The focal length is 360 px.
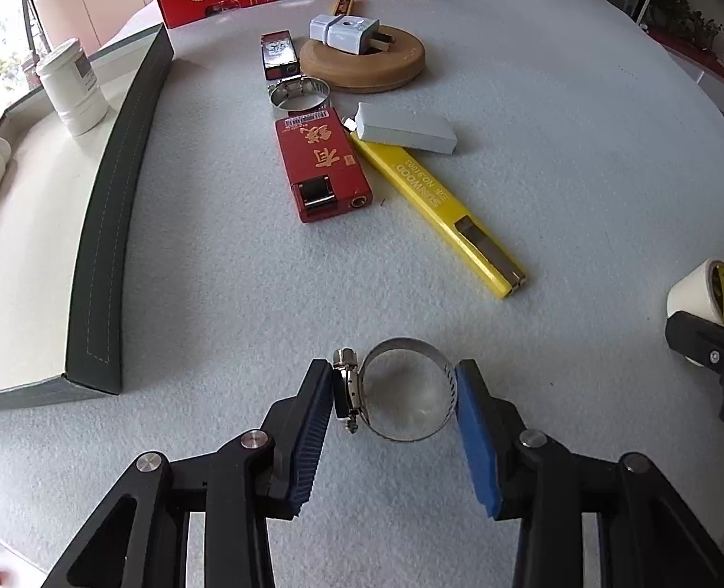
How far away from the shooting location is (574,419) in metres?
0.120

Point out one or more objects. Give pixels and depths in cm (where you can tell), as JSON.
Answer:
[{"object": "wooden disc", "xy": [366, 71], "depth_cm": 18.5}, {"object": "steel hose clamp", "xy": [402, 346], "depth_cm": 13.2}, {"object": "grey block", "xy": [408, 127], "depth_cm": 16.0}, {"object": "white jar", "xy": [74, 83]}, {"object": "dark green walled tray", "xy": [106, 231], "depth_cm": 13.6}, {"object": "yellow knife", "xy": [437, 207], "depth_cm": 15.1}]

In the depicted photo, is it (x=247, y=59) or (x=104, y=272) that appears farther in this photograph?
(x=247, y=59)

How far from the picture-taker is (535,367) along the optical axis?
0.426 feet

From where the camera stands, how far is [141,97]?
0.586ft

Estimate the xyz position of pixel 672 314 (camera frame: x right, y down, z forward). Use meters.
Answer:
(0.151, 0.012, 0.129)

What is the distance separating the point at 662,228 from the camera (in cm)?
15.7

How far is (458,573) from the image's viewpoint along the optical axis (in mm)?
98

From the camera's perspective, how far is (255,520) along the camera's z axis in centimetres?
5.7

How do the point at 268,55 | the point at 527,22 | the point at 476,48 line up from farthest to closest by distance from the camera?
the point at 527,22 > the point at 476,48 > the point at 268,55

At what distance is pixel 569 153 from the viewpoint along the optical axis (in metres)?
0.179

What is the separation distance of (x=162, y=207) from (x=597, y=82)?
33.3cm

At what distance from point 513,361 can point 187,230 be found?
157 millimetres

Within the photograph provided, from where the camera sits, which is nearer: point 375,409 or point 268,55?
point 375,409

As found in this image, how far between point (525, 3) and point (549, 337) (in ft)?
1.327

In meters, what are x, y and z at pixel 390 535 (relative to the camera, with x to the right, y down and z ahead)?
(0.008, 0.084, 0.106)

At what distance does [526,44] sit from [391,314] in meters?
0.278

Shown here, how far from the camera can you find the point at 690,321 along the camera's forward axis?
0.110 meters
